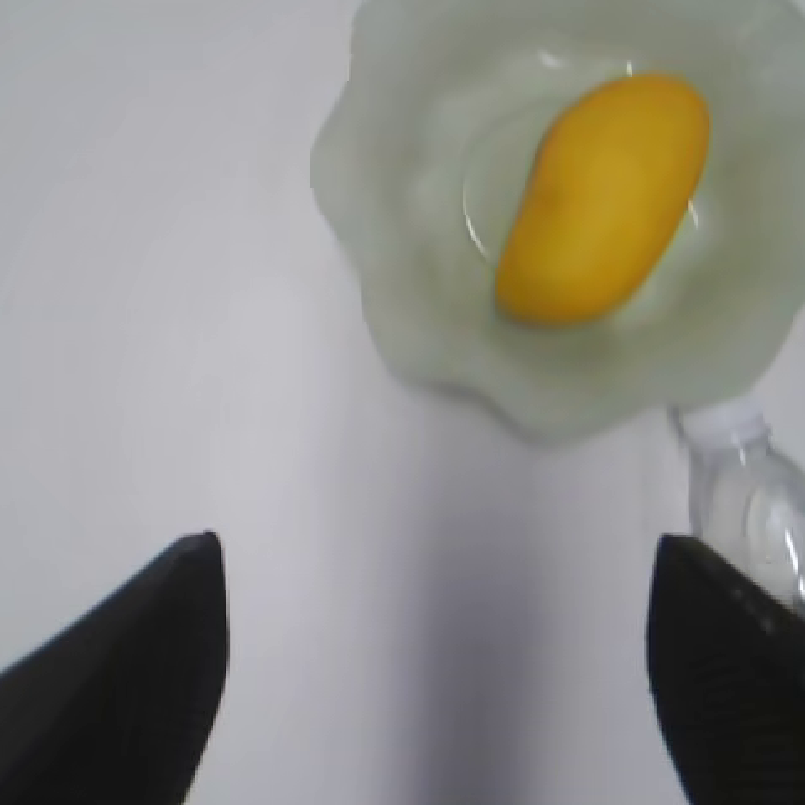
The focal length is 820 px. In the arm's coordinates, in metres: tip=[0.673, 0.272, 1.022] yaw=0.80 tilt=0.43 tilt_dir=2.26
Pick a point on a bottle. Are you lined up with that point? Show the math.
Bottle: at (758, 510)
Spot straight below the gripper: (397, 487)
Error right in the image ≈ 0.141 m
Error up in the image ≈ -0.006 m
Image right, in the arm's axes = (cos(yaw), sin(yaw)) = (cos(0.80), sin(0.80)) = (0.697, 0.717)
Image up, in the arm's axes = (-sin(yaw), cos(yaw)) = (-0.717, 0.697)
Move = error right × image right + error up × image up = 0.141 × (0.697, 0.717) + (-0.006) × (-0.717, 0.697) = (0.103, 0.097) m
Goal = tip + move = (0.673, 0.272) + (0.103, 0.097) = (0.776, 0.369) m
Length of the move = √(0.103² + 0.097²) = 0.141 m
Lined up (within 0.02 m)? 0.141 ≥ 0.02, so no
